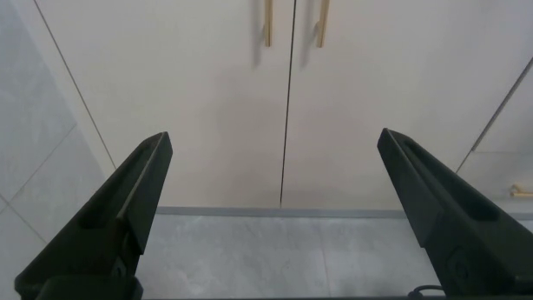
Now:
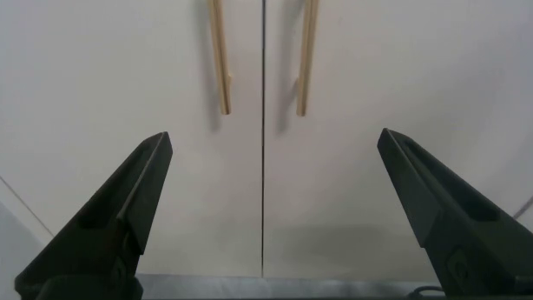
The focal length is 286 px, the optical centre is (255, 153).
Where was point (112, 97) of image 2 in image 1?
[197, 36]
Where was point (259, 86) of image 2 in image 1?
[292, 29]
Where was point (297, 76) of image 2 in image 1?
[318, 20]
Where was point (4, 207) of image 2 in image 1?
[101, 127]
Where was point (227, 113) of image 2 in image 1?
[268, 45]
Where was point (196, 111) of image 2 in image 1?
[250, 47]
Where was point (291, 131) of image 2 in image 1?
[310, 63]
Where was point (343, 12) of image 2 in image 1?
out of view
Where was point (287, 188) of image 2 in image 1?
[305, 112]
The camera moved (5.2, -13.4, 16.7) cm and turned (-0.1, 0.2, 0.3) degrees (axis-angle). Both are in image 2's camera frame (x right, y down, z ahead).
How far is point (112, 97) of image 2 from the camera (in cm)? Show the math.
In image 1: (197, 36)
Lens distortion: small
Without the rotation = (197, 36) rotated by (0.1, -0.2, -0.3) degrees = (195, 36)
Shift in x = 195 - 112 = 83 px
Pixels from centre = 195 - 255 = -60 px
Depth = (focal length * move right - pixels from centre * move ahead) / shift = (286 * 5.2 - (-60) * 16.7) / 83 = (1487.2 - (-1002)) / 83 = 2489.2 / 83 = 30.0 cm
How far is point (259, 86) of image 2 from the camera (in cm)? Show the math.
In image 1: (292, 29)
Lens distortion: small
Without the rotation = (292, 29) rotated by (0.1, -0.2, -0.3) degrees = (290, 28)
Shift in y = 28 - 86 = -58 px
Pixels from centre = 28 - 153 = -125 px
Depth = (focal length * move down - pixels from centre * move ahead) / shift = (286 * (-13.4) - (-125) * 16.7) / (-58) = (-3832.4 - (-2087.5)) / (-58) = -1744.9 / (-58) = 30.1 cm
